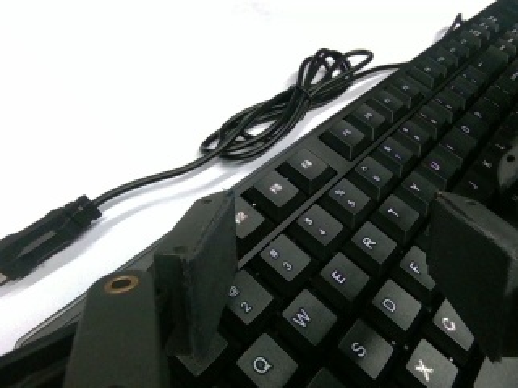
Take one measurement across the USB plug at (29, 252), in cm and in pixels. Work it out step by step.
True size ≈ 1.3 cm
Edge pixels: (16, 233), (37, 264)
Size in pixels = √((37 - 16)² + (264 - 233)²) = 37 px
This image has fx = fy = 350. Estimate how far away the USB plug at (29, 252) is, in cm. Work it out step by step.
Depth = focal length × true size / size in pixels = 350 × 1.3 / 37 = 12.3 cm
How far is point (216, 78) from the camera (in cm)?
20.5
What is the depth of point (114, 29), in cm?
21.8
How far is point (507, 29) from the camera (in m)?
0.270
